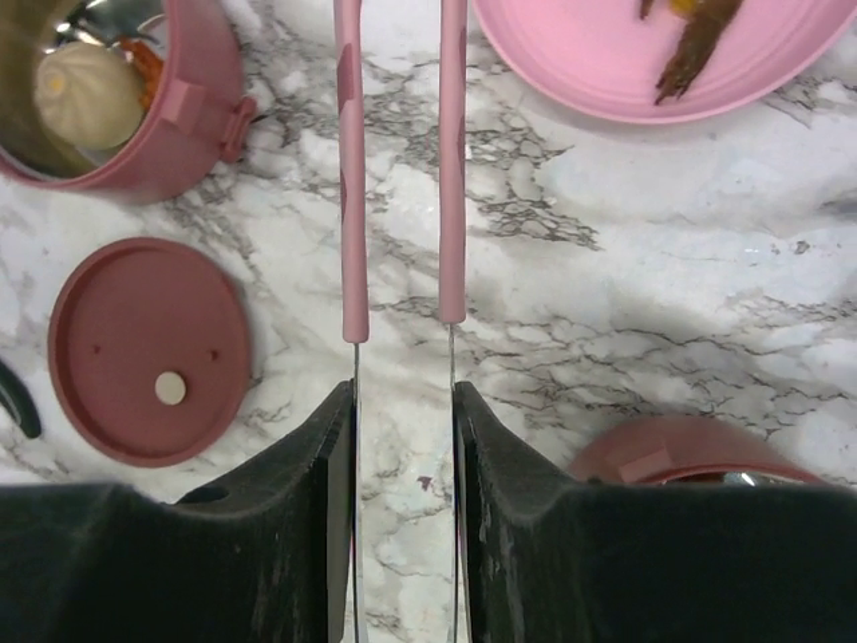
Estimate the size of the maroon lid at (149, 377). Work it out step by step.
True size ≈ 14.3 cm
Opposite edges: (149, 239), (149, 466)
Size in the image = 466 − 239 = 227 px
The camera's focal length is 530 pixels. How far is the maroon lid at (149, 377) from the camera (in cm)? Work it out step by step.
Depth = focal length × true size / size in the image = 530 × 14.3 / 227 = 33.4 cm
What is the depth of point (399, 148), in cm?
30.4
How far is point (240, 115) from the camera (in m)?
0.282
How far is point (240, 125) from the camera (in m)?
0.284
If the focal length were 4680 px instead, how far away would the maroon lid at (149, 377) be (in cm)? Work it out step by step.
Depth = focal length × true size / size in the image = 4680 × 14.3 / 227 = 294.8 cm
